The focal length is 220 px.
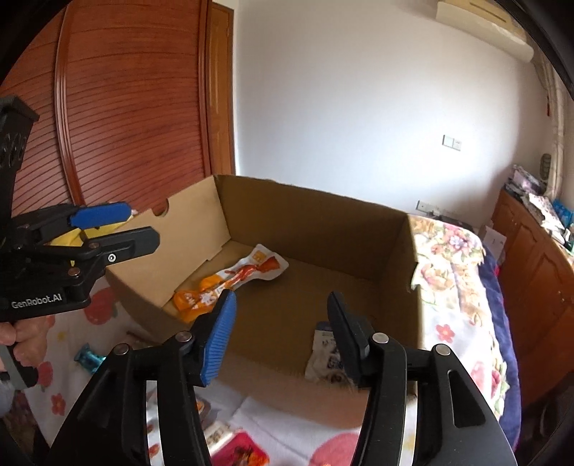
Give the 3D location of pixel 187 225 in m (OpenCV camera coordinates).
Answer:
(-0.139, -0.018, 0.304)

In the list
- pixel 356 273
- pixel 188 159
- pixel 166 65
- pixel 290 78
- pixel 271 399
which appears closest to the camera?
pixel 271 399

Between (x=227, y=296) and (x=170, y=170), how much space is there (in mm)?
958

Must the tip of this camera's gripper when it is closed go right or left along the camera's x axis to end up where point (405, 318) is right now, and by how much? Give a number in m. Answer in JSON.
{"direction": "right", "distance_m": 0.099}

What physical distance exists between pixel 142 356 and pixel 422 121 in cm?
187.8

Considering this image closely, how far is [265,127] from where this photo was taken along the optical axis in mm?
1869

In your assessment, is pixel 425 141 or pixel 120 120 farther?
pixel 425 141

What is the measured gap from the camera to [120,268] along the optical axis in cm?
20.5

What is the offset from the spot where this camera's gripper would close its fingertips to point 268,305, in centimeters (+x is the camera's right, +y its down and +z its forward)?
(-1.8, 5.2, 14.9)

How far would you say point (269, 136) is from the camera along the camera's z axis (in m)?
1.91

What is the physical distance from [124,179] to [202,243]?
62.0cm

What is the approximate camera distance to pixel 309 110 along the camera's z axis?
1.62m

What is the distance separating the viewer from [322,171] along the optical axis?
1874mm

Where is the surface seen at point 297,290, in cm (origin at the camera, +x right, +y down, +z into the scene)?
(2.3, 7.4, 30.4)

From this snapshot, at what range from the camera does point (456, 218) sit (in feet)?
4.85

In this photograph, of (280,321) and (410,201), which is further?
(410,201)

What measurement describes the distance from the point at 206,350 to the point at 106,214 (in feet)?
0.52

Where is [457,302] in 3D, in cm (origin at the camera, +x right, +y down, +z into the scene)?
(60.3, 22.3, 55.3)

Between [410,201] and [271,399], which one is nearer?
[271,399]

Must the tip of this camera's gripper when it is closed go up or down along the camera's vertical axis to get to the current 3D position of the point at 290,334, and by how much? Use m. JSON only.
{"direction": "down", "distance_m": 0.076}

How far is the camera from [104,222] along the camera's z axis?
0.15 m

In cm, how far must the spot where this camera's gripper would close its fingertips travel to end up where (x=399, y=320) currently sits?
11.3

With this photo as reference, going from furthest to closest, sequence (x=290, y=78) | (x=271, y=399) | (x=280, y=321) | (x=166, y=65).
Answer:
(x=290, y=78)
(x=166, y=65)
(x=280, y=321)
(x=271, y=399)

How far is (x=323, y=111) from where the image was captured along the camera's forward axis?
1574 mm

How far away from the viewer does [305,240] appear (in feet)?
1.09

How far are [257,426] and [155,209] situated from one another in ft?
3.04
